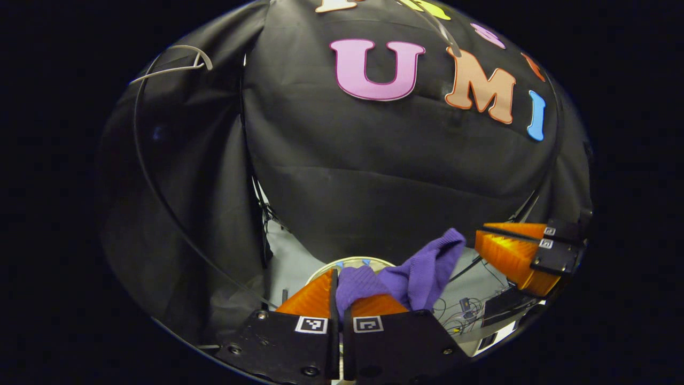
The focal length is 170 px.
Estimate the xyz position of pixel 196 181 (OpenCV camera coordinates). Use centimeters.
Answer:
(-45.0, -4.4, 38.9)

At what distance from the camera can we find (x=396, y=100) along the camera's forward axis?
0.424 meters

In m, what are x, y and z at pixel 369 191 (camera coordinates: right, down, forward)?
(0.099, -0.009, 0.605)

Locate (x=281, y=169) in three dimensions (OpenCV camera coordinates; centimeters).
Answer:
(-23.0, -10.2, 61.5)

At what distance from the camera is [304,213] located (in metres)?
0.726

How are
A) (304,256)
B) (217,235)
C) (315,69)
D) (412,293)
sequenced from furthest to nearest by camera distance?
(304,256), (217,235), (315,69), (412,293)

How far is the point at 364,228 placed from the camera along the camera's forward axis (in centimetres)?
70.4

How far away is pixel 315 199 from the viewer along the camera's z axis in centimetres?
66.5

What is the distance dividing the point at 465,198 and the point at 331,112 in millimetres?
607

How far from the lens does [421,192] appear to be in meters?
0.574

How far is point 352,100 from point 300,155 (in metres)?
0.278

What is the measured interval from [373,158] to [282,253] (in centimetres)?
83.0

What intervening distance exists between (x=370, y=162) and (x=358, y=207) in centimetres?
20.6

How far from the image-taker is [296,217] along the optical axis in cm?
75.2

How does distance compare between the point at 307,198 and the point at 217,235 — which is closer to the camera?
the point at 217,235

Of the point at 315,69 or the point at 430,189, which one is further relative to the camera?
the point at 430,189

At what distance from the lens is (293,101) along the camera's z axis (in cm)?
47.6

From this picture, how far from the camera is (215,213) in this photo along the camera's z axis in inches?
18.66

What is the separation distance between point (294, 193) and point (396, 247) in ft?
1.757

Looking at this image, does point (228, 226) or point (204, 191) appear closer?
point (204, 191)

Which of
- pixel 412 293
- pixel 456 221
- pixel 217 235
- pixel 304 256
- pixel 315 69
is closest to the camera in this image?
pixel 412 293

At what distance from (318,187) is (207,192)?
0.407m

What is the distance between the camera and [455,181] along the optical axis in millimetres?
525
